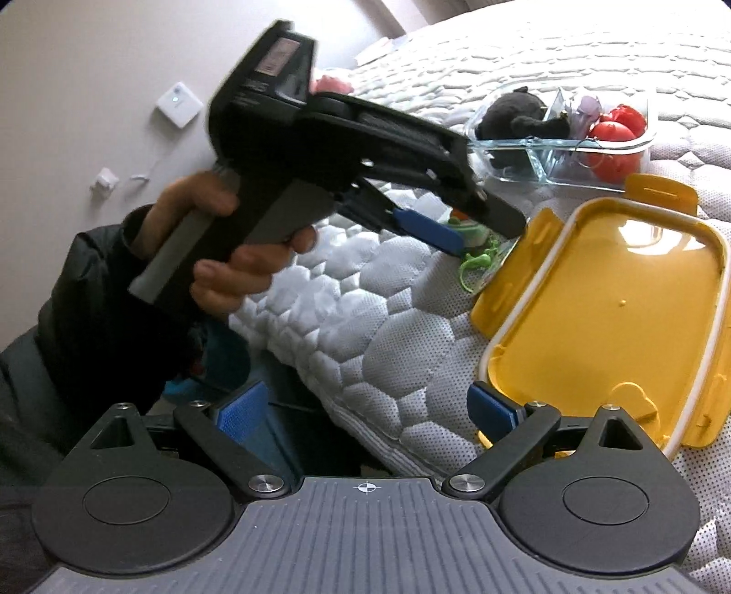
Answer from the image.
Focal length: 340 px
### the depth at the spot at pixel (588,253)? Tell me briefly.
It's roughly 0.202 m from the lens.

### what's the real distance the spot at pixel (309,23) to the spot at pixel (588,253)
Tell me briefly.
I get 1.604 m.

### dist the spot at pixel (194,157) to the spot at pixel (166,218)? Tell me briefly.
Just about 1.160 m.

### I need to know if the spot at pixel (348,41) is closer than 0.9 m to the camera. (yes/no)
no

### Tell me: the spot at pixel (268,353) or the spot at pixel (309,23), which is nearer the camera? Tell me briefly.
The spot at pixel (268,353) sits closer.

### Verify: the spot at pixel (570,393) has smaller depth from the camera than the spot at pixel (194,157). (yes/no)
yes

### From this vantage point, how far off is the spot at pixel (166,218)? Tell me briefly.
Roughly 0.175 m.

